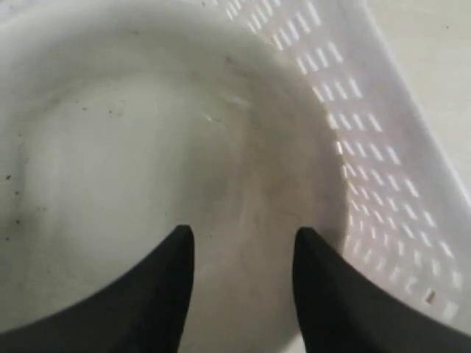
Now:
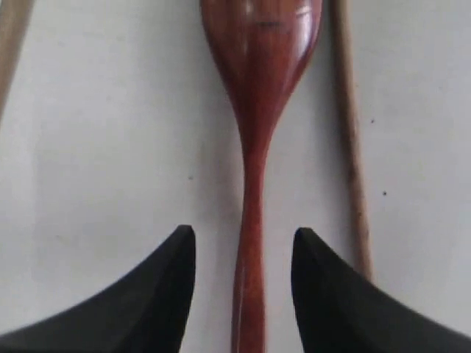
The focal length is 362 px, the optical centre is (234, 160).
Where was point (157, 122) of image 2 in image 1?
out of view
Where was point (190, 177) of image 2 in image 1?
out of view
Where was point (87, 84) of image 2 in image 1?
out of view
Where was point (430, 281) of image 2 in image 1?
out of view
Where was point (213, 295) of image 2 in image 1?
out of view
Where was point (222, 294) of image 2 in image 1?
out of view
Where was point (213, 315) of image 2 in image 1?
out of view
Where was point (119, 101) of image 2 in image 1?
out of view
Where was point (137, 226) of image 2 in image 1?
out of view
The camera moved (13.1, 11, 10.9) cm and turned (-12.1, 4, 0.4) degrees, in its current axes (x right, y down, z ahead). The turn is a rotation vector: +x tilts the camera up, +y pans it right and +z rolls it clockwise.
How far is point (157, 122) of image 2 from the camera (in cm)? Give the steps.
In image 1: out of view, so can't triangulate
Depth ≈ 12.7 cm
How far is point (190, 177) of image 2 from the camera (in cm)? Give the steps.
In image 1: out of view, so can't triangulate
Depth ≈ 13.7 cm
